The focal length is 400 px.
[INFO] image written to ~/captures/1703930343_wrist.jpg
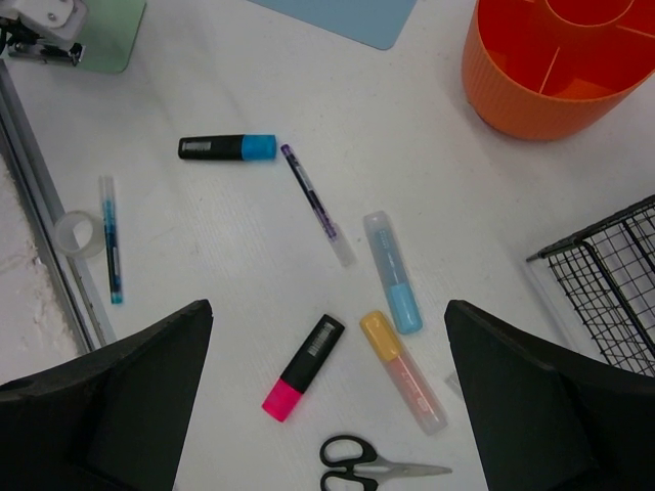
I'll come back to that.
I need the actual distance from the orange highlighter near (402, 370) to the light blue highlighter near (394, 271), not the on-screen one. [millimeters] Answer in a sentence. The straight-line distance between the orange highlighter near (402, 370) and the light blue highlighter near (394, 271) is 90 millimeters.
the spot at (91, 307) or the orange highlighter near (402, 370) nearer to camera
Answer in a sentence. In this photo, of the spot at (91, 307) and the orange highlighter near (402, 370), the one closer to the camera is the orange highlighter near (402, 370).
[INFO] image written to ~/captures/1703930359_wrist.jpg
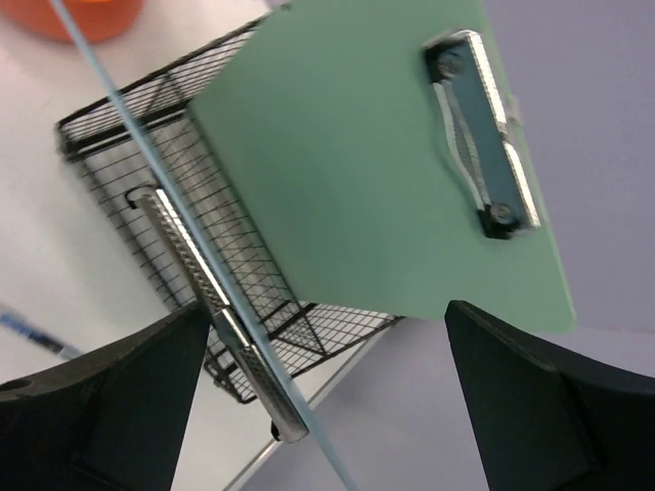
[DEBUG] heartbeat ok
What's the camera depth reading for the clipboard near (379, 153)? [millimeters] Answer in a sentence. The z-distance from the camera to the clipboard near (379, 153) is 232 millimeters.
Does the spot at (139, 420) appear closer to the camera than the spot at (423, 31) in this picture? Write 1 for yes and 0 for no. 1
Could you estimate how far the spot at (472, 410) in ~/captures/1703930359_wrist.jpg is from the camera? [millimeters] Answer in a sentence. The image puts the spot at (472, 410) in ~/captures/1703930359_wrist.jpg at a depth of 125 millimeters.
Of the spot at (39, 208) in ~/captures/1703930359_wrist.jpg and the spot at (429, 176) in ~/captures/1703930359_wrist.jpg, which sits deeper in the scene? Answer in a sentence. Looking at the spot at (39, 208) in ~/captures/1703930359_wrist.jpg and the spot at (429, 176) in ~/captures/1703930359_wrist.jpg, the one further back is the spot at (39, 208) in ~/captures/1703930359_wrist.jpg.
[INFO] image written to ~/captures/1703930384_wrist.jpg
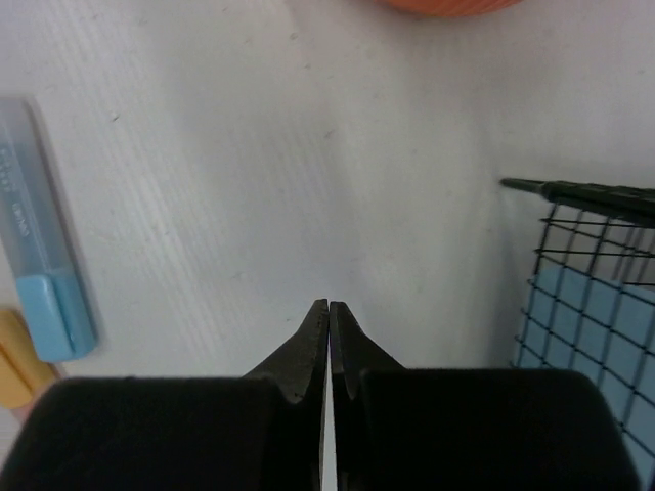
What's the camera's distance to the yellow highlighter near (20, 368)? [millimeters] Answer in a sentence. From where the picture was taken, the yellow highlighter near (20, 368) is about 183 millimeters away.
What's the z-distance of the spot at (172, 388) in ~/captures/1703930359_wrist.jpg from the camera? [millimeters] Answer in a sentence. The image puts the spot at (172, 388) in ~/captures/1703930359_wrist.jpg at a depth of 115 millimeters.
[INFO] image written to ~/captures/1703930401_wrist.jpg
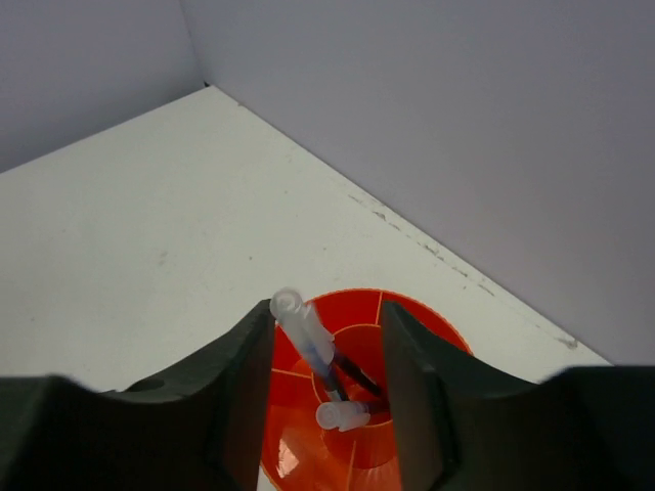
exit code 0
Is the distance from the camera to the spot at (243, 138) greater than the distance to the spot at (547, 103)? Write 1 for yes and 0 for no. 1
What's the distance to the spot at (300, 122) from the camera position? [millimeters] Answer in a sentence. The z-distance from the camera to the spot at (300, 122) is 533 millimeters.
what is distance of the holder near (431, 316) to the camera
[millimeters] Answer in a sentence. From the viewpoint of this photo, the holder near (431, 316) is 278 millimeters away.
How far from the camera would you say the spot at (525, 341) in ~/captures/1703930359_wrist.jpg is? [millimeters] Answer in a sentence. The scene depth at the spot at (525, 341) in ~/captures/1703930359_wrist.jpg is 100 millimeters.
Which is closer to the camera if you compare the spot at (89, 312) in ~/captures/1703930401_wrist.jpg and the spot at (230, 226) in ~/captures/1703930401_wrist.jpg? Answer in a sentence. Comparing the spot at (89, 312) in ~/captures/1703930401_wrist.jpg and the spot at (230, 226) in ~/captures/1703930401_wrist.jpg, the smaller distance from the camera belongs to the spot at (89, 312) in ~/captures/1703930401_wrist.jpg.
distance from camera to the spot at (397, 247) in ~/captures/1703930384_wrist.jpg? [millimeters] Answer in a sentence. Measured from the camera, the spot at (397, 247) in ~/captures/1703930384_wrist.jpg is 197 millimeters away.
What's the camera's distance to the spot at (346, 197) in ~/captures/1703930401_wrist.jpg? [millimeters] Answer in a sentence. In camera coordinates, the spot at (346, 197) in ~/captures/1703930401_wrist.jpg has a depth of 493 millimeters.
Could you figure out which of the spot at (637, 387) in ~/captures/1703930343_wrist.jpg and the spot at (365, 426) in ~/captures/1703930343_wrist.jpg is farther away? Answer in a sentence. Measured from the camera, the farther of the spot at (637, 387) in ~/captures/1703930343_wrist.jpg and the spot at (365, 426) in ~/captures/1703930343_wrist.jpg is the spot at (365, 426) in ~/captures/1703930343_wrist.jpg.
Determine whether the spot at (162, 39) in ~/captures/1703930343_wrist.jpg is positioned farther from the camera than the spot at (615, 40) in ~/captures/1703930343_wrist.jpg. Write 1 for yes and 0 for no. 1
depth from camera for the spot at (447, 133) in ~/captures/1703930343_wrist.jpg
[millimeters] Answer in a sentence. Measured from the camera, the spot at (447, 133) in ~/captures/1703930343_wrist.jpg is 402 millimeters away.
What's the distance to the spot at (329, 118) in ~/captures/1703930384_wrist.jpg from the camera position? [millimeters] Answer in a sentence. From the look of it, the spot at (329, 118) in ~/captures/1703930384_wrist.jpg is 178 millimeters from the camera.
